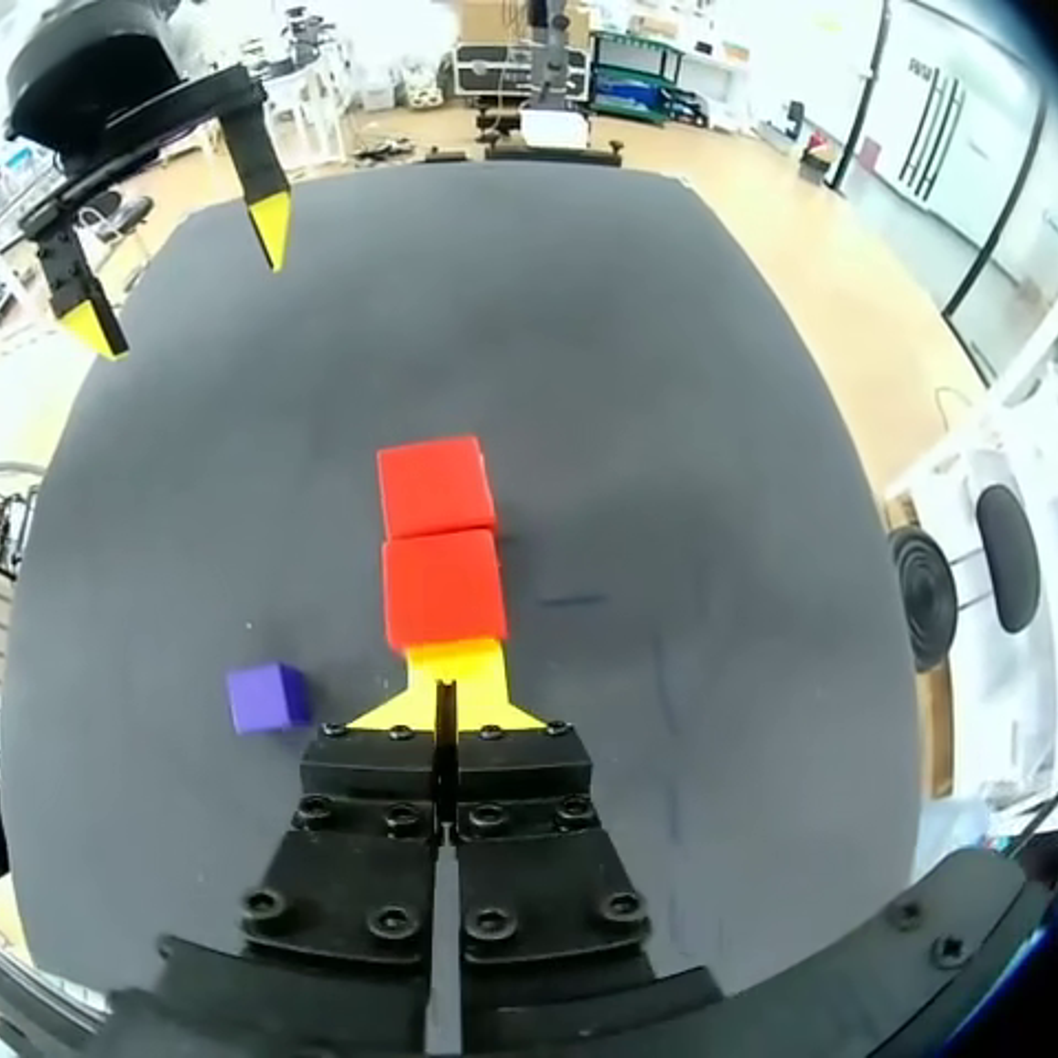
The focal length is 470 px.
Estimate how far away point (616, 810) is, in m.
0.187
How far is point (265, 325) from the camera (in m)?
0.334
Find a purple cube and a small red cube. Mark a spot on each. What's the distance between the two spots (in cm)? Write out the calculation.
Purple cube: at (265, 695), depth ≈ 18.9 cm
Small red cube: at (441, 578), depth ≈ 12.0 cm
Gap across the image ≈ 10.8 cm
Depth gap = 18.9 − 12.0 = 6.9 cm
Total distance = √(gap across the image² + depth gap²) = √(10.8² + 6.9²) = 12.8 cm
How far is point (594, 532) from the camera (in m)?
0.251
